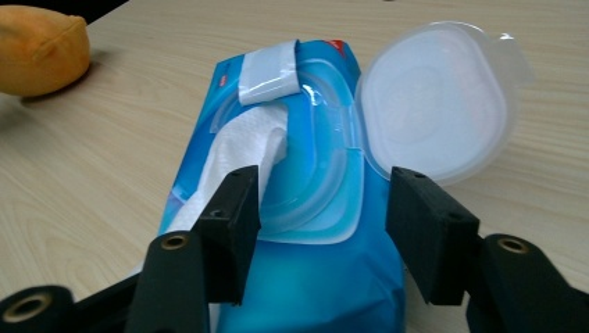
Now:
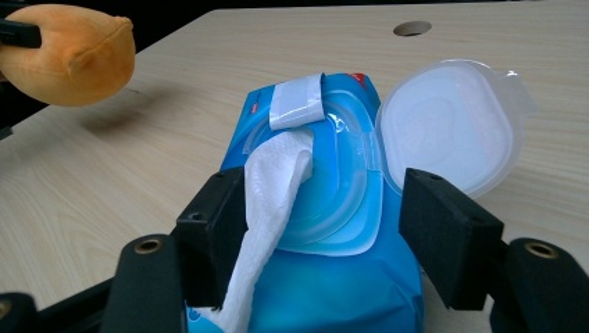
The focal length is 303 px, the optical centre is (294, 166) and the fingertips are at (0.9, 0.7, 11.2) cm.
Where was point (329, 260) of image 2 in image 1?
[307, 249]
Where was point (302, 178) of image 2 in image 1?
[274, 159]
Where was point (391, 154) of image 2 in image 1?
[372, 131]
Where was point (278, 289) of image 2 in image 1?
[255, 285]
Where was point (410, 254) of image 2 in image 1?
[394, 249]
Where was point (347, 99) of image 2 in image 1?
[325, 68]
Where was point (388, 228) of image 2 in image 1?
[369, 213]
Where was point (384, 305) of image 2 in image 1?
[364, 301]
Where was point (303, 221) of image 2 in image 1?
[277, 206]
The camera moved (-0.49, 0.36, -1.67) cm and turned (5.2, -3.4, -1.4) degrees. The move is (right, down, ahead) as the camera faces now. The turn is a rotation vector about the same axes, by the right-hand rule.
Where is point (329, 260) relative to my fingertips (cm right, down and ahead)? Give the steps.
In image 1: (307, 249)
Lens distortion: small
Without the rotation = (307, 249) rotated by (-5.2, 3.4, 1.4) degrees = (323, 280)
Disparity in y = 280 - 260 = 20 px
Pixels from centre = 280 - 166 = 114 px
Depth = (focal length * move down - pixels from centre * move ahead) / disparity = (303 * 0.36 - 114 * (-1.67)) / 20 = (109.08 - (-190.38)) / 20 = 299.46 / 20 = 15.0 cm
Right of the camera = (x - centre x) * depth / focal length = (329 - 294) * 15.0 / 303 = 1.7 cm
Down from the camera = (y - centre y) * depth / focal length = (260 - 166) * 15.0 / 303 = 4.7 cm
Offset = (right, down, depth) - fingertips = (1.7, 4.7, 15.0) - (0.9, 0.7, 11.2) = (0.8, 4.0, 3.8) cm
If I closed now, would that point be between the fingertips? no
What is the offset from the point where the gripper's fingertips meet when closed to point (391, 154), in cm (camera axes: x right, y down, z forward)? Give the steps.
In image 1: (372, 131)
Lens distortion: small
Without the rotation = (372, 131) rotated by (-5.2, 3.4, 1.4) degrees = (391, 160)
Disparity in y = 160 - 154 = 6 px, too small to triangulate
Estimated depth ≈ 16.6 cm
Right of the camera = (x - centre x) * depth / focal length = (391 - 294) * 16.6 / 303 = 5.3 cm
Down from the camera = (y - centre y) * depth / focal length = (154 - 166) * 16.6 / 303 = -0.7 cm
Offset = (right, down, depth) - fingertips = (5.3, -0.7, 16.6) - (0.9, 0.7, 11.2) = (4.4, -1.4, 5.4) cm
If I closed now, would that point be between the fingertips? no
